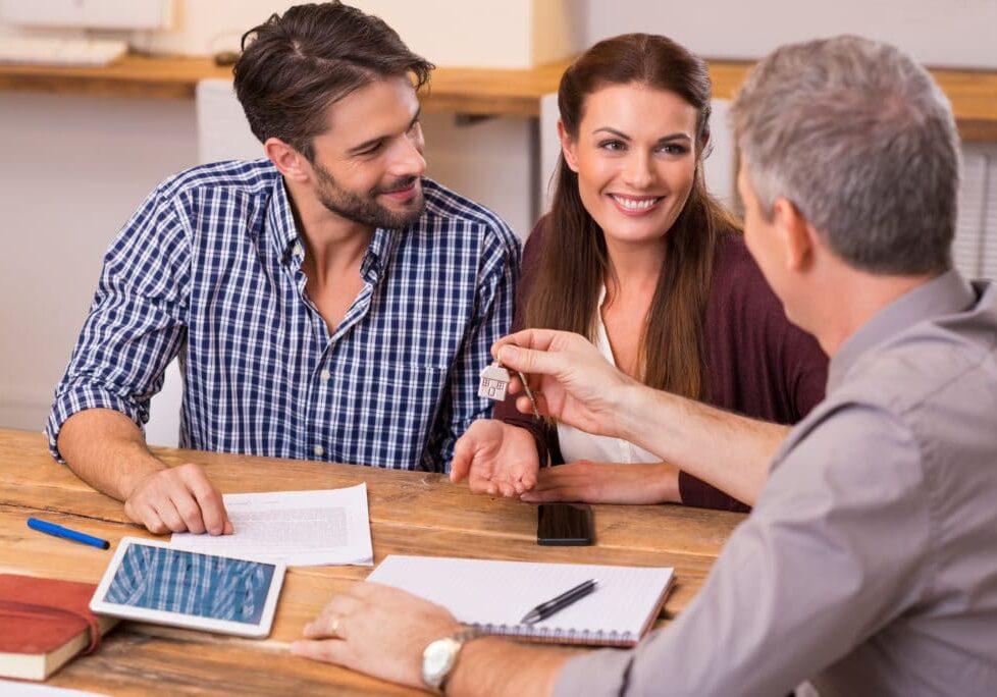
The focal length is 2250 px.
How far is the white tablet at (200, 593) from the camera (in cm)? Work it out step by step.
Opposite edges: (104, 573), (277, 606)
Real span across the line of sight ≈ 18.0 cm
Apparent span = √((277 - 104)² + (606 - 573)²) = 176 px
Distance = focal length · real span / apparent span = 2250 · 18.0 / 176 = 230.1 cm
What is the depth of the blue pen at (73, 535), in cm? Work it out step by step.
Opposite edges: (26, 521), (109, 547)
Real span across the line of sight ≈ 9.6 cm
Apparent span = √((109 - 26)² + (547 - 521)²) = 87 px
Distance = focal length · real span / apparent span = 2250 · 9.6 / 87 = 248.3 cm
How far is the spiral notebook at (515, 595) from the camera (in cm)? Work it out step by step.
Opposite edges: (366, 579), (668, 595)
Real span across the line of sight ≈ 30.8 cm
Apparent span = √((668 - 366)² + (595 - 579)²) = 302 px
Distance = focal length · real span / apparent span = 2250 · 30.8 / 302 = 229.5 cm
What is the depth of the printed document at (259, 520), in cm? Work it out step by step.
Opposite edges: (170, 540), (370, 523)
Real span across the line of sight ≈ 22.2 cm
Apparent span = √((370 - 170)² + (540 - 523)²) = 201 px
Distance = focal length · real span / apparent span = 2250 · 22.2 / 201 = 248.5 cm
